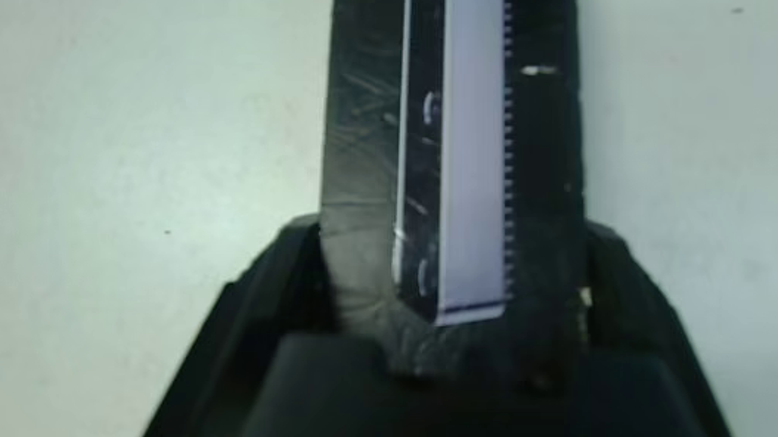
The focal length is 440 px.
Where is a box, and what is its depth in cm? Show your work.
Location: (425, 123)
Opposite edges: (325, 144), (579, 144)
Apparent size = 579 - 325 = 254 px
Real size: about 5.4 cm
Depth = focal length * real size / apparent size = 440 * 5.4 / 254 = 9.4 cm
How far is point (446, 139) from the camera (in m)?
0.091
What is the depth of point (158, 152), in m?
0.107
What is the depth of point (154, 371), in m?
0.102
